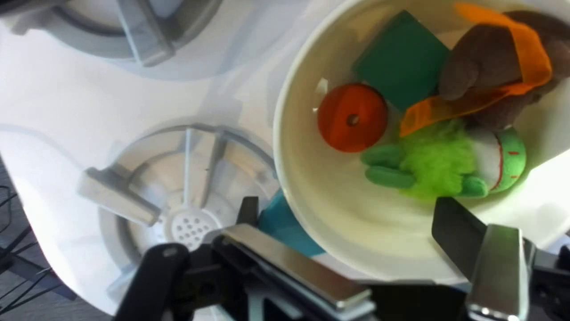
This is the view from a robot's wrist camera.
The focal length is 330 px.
(1) How broad is the green block at [403, 60], in cm? A rough figure will do. Leave out the unit.
Solution: 4
(2) the depth at the green block at [403, 60], in cm? A rough figure will do. Leave out the unit.
Solution: 15
